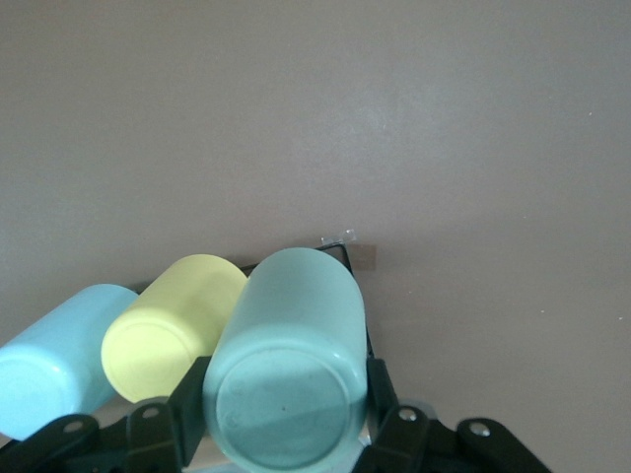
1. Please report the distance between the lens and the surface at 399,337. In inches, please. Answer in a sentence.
Along the camera's viewing axis, the surface at 399,337 is 13.8 in out.
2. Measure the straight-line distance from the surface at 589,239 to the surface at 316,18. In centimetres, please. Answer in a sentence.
The distance from the surface at 589,239 to the surface at 316,18 is 30.5 cm.
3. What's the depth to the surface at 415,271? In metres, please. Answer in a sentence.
Relative to the camera, the surface at 415,271 sits at a depth of 0.344 m.
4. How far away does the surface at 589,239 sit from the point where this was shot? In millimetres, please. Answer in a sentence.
The distance from the camera to the surface at 589,239 is 333 mm.
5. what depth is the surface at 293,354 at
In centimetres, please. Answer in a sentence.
In camera coordinates, the surface at 293,354 has a depth of 12.4 cm.
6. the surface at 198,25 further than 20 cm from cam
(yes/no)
yes
